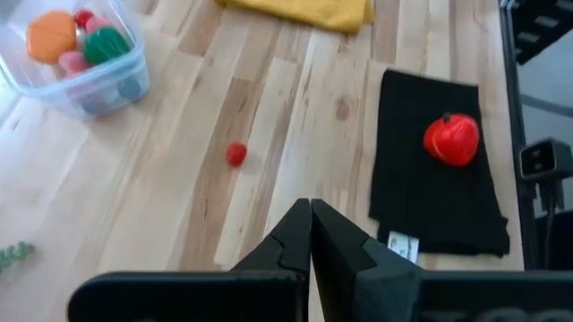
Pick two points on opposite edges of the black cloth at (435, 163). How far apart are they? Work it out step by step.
Physical size ≈ 14.2 cm
Edge pixels: (375, 159), (489, 167)
Size in pixels = √((489 - 375)² + (167 - 159)²) = 114 px
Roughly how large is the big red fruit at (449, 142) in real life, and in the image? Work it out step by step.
Physical size ≈ 5.9 cm
Edge pixels: (445, 162), (457, 114)
Size in pixels = √((457 - 445)² + (162 - 114)²) = 49 px
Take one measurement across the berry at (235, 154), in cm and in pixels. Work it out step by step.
Physical size ≈ 2.9 cm
Edge pixels: (233, 166), (238, 142)
Size in pixels = √((238 - 233)² + (166 - 142)²) = 25 px
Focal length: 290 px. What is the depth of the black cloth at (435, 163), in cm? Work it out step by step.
Distance from the camera = focal length · physical size / size in pixels = 290 · 14.2 / 114 = 36.1 cm
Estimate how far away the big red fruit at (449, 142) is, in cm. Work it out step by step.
Distance from the camera = focal length · physical size / size in pixels = 290 · 5.9 / 49 = 34.9 cm
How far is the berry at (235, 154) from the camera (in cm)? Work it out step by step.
Distance from the camera = focal length · physical size / size in pixels = 290 · 2.9 / 25 = 33.6 cm
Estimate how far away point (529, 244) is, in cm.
35.5
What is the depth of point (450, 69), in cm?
44.6
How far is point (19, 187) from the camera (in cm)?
29.9
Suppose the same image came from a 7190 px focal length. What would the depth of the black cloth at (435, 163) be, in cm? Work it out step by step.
Distance from the camera = focal length · physical size / size in pixels = 7190 · 14.2 / 114 = 895.6 cm
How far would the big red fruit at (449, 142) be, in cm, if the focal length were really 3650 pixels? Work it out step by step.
Distance from the camera = focal length · physical size / size in pixels = 3650 · 5.9 / 49 = 439.5 cm
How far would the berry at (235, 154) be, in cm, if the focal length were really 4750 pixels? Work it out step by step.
Distance from the camera = focal length · physical size / size in pixels = 4750 · 2.9 / 25 = 551.0 cm
